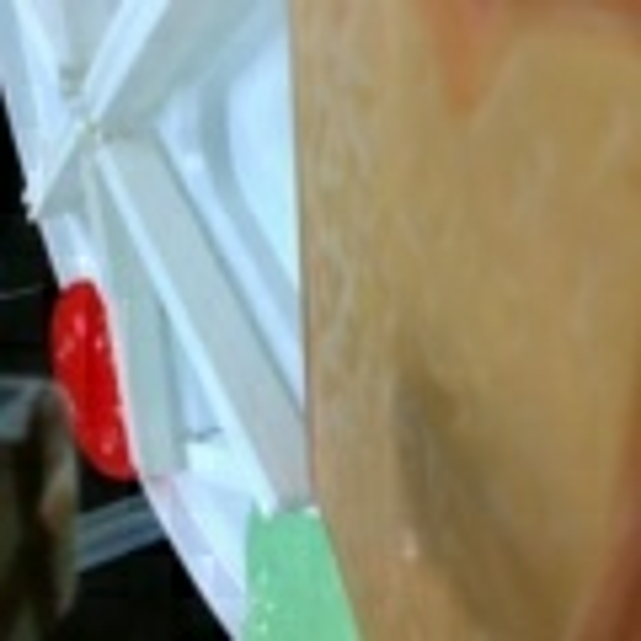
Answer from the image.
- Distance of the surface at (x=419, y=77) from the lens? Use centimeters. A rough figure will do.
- 6 cm
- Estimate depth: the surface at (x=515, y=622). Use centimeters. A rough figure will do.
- 7 cm
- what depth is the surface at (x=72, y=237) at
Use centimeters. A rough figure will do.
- 27 cm
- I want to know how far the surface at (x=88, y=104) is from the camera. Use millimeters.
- 165 mm
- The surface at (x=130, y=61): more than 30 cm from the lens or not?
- no
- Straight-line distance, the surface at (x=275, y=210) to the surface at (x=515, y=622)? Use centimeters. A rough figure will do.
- 9 cm
